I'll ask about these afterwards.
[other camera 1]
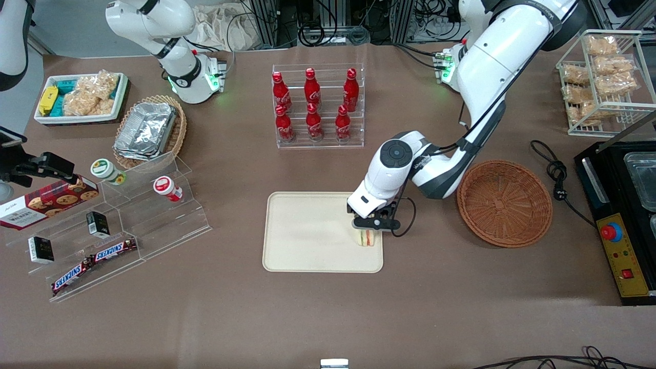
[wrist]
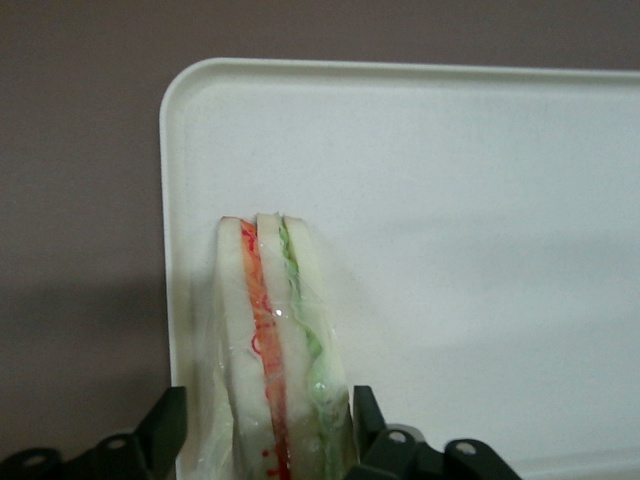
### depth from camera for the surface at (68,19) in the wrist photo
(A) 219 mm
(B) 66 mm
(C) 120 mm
A

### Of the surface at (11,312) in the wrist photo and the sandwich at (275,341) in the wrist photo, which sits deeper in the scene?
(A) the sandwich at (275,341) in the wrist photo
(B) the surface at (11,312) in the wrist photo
B

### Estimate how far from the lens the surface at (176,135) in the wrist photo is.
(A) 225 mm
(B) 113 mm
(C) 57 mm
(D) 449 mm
A

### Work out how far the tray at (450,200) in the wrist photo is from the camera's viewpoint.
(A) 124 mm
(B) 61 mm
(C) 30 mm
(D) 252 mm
D

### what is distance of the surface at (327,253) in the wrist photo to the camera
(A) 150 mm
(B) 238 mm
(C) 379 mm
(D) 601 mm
B

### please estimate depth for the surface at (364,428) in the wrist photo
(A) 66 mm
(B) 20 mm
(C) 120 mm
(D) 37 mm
C

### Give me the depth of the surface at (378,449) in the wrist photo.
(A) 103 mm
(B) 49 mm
A

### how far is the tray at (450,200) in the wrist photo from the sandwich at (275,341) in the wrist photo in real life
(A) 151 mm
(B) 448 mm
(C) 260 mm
A

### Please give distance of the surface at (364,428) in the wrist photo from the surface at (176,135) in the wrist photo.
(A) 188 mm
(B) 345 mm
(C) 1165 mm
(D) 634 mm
A

